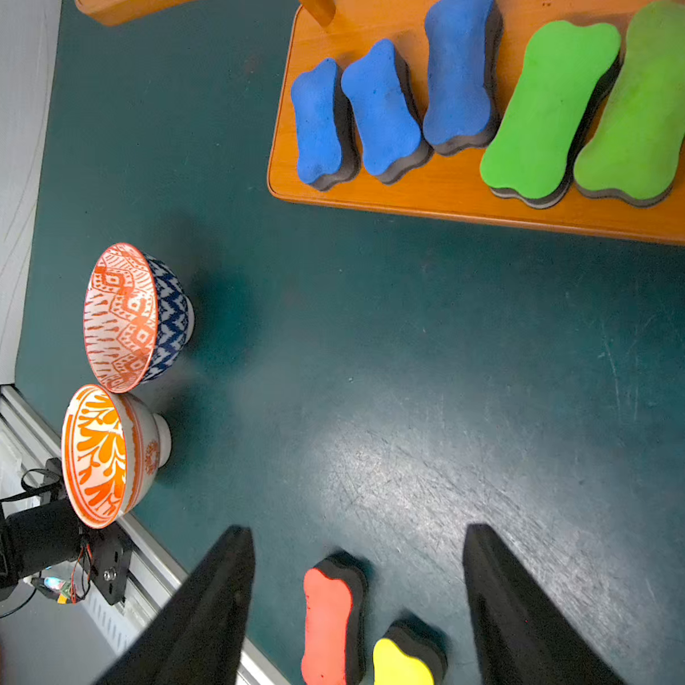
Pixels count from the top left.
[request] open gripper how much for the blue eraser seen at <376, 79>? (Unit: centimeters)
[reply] I'd put it at 3.6 cm.
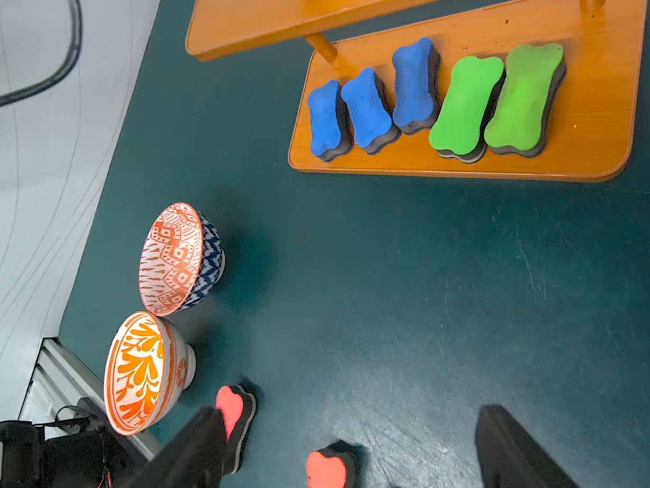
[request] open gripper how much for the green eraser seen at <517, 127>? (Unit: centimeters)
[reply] I'd put it at 3.4 cm.
